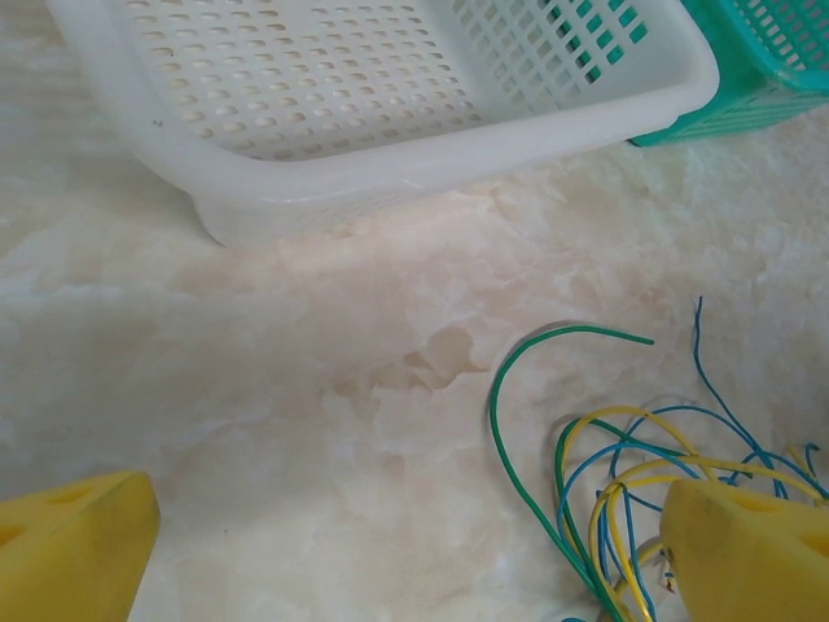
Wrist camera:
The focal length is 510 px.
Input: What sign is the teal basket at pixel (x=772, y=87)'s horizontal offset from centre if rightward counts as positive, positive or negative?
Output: positive
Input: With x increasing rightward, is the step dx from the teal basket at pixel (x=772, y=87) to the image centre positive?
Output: no
